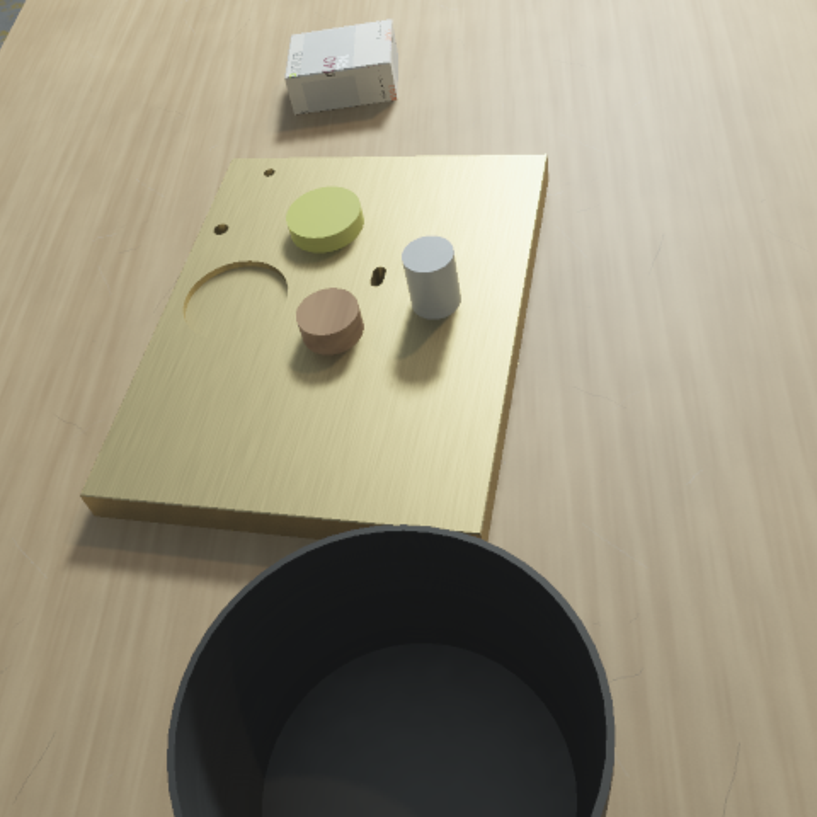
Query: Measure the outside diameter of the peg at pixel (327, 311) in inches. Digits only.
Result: 1.1
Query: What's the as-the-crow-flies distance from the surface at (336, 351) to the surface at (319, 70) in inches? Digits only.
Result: 8.0
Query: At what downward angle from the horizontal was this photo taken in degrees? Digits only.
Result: 51
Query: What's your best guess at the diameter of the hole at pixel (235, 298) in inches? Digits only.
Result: 2.0
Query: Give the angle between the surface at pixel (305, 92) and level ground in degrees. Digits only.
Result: 90
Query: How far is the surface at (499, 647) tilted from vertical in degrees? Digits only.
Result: 15
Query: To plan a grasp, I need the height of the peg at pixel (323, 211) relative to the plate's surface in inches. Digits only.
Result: 0.4
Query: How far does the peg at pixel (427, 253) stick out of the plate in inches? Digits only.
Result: 1.1
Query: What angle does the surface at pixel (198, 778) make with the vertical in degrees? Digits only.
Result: 4
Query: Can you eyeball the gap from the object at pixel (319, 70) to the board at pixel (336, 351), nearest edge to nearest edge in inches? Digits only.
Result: 2.2
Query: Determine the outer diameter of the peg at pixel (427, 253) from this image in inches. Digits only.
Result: 0.9
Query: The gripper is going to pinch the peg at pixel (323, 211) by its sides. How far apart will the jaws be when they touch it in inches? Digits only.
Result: 1.4
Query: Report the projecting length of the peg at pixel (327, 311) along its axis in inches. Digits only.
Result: 0.5
